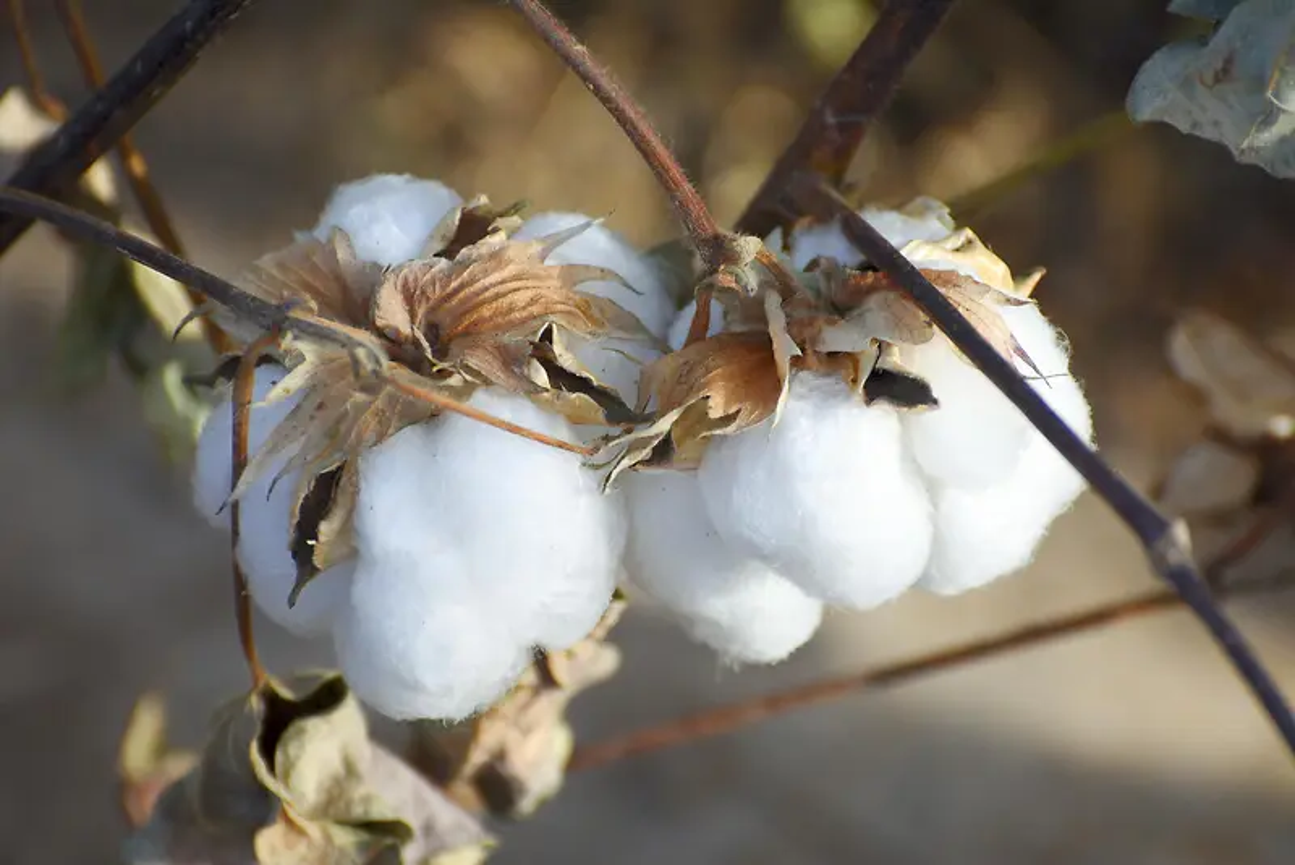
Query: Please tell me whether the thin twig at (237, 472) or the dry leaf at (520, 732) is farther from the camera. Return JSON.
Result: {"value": "dry leaf"}
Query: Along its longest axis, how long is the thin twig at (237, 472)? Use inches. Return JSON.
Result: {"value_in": 1.9}
